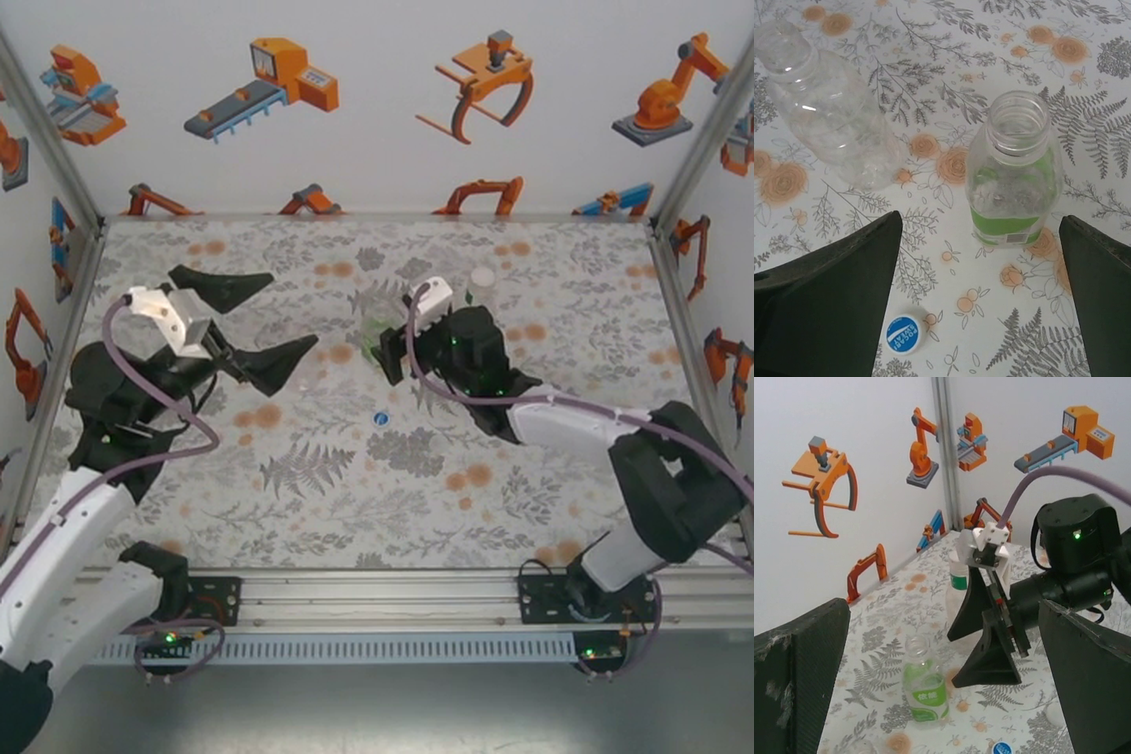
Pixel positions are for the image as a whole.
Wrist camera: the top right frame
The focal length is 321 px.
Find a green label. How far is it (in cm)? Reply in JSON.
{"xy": [1002, 226], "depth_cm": 20.3}
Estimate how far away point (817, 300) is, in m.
0.076
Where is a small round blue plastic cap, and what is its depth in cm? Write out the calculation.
Position in the image: (904, 334)
Edges: (888, 325), (918, 344)
Size in pixels = √((918 − 888)² + (344 − 325)²) = 36 px
Physical size ≈ 2.7 cm
Depth = focal length × physical size / size in pixels = 321 × 2.7 / 36 = 24.1 cm
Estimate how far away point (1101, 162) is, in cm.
31.1
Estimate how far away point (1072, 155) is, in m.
0.315
